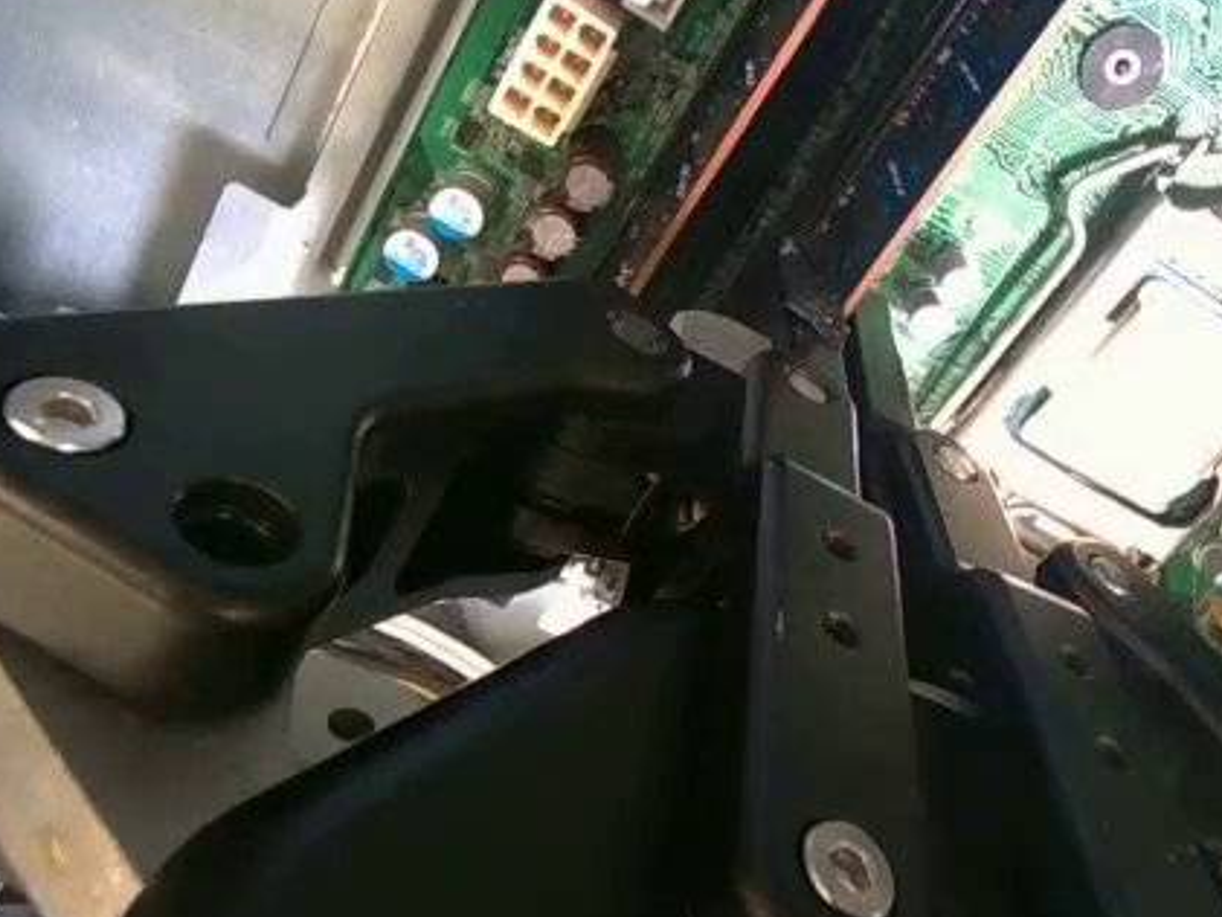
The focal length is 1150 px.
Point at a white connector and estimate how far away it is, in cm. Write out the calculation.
Pixel: (567, 47)
Edge pixels: (521, 43), (596, 87)
Apparent size = sqrt((596 - 521)^2 + (87 - 43)^2) = 87 px
True size ≈ 1.1 cm
Distance = focal length * true size / apparent size = 1150 * 1.1 / 87 = 14.5 cm
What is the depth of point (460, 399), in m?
0.092
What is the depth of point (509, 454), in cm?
10.1
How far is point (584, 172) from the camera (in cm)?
15.5
